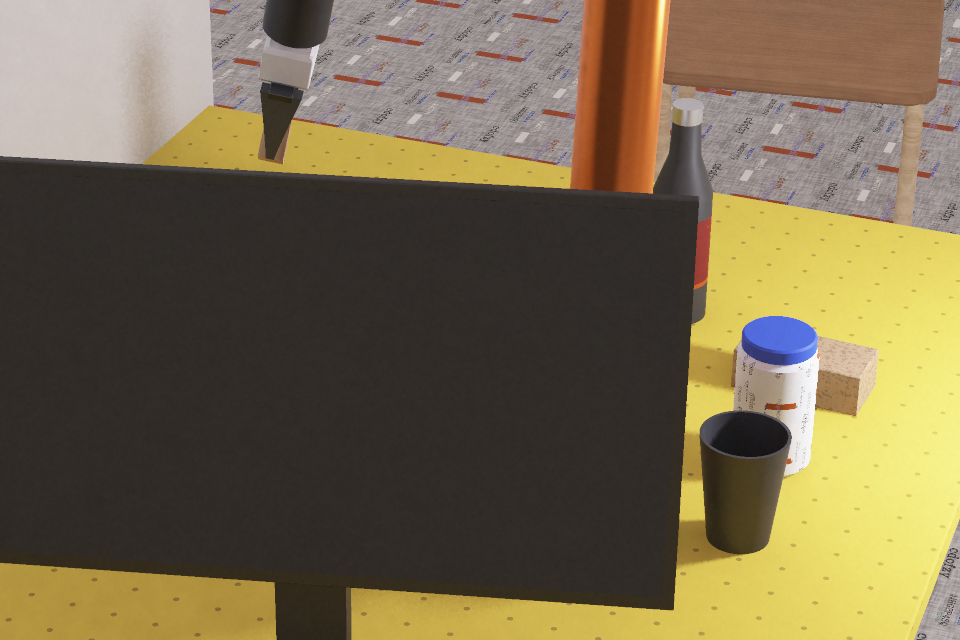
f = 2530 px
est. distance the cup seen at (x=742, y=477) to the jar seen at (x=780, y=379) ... 14cm
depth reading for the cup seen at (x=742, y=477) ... 215cm
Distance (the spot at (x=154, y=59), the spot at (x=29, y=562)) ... 103cm
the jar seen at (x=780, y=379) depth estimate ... 225cm
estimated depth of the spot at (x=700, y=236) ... 251cm
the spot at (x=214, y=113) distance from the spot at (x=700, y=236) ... 73cm
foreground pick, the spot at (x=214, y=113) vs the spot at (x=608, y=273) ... the spot at (x=608, y=273)
